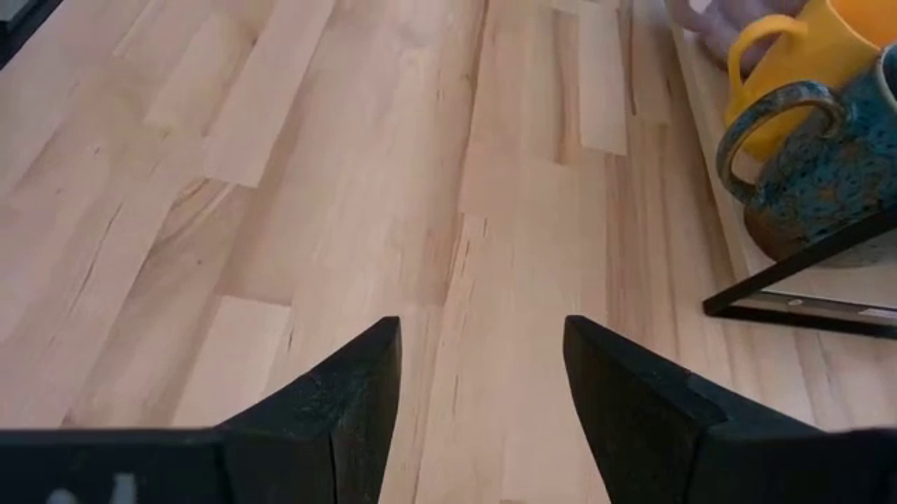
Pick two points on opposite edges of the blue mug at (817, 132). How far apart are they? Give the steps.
True size ≈ 7.7 cm
Opposite edges: (793, 83), (860, 218)
Size in the image = √((860 - 793)² + (218 - 83)²) = 151 px
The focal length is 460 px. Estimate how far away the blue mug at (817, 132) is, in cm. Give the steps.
Depth = focal length × true size / size in the image = 460 × 7.7 / 151 = 23.5 cm
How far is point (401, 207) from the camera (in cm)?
32.0
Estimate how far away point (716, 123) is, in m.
0.354
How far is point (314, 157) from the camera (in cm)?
32.6
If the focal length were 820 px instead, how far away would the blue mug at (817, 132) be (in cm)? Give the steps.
Depth = focal length × true size / size in the image = 820 × 7.7 / 151 = 41.8 cm
